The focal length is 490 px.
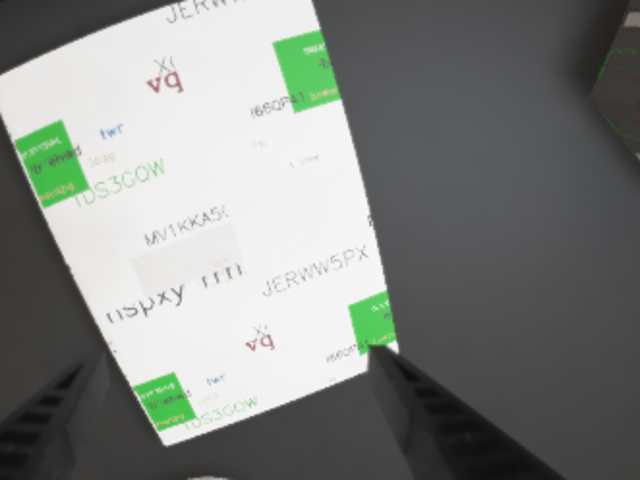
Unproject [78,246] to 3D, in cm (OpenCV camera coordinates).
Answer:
(-9.2, 0.1, 17.2)

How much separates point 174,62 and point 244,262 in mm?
82

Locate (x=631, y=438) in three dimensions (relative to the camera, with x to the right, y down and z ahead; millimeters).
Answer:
(301, 174, 375)

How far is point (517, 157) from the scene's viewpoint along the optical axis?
0.766ft

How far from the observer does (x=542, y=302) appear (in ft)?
0.887

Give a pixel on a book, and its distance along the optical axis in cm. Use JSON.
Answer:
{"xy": [207, 202], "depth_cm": 18.3}

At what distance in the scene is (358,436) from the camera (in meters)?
0.258

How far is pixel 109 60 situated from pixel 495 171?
17.9 cm

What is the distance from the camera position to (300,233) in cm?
19.9

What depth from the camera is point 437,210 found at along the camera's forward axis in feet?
0.747

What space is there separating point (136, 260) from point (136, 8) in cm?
9.8

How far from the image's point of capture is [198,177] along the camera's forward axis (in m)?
0.179

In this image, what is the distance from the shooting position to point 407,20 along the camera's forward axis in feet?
0.641

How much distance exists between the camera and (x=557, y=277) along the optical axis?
26.8 centimetres
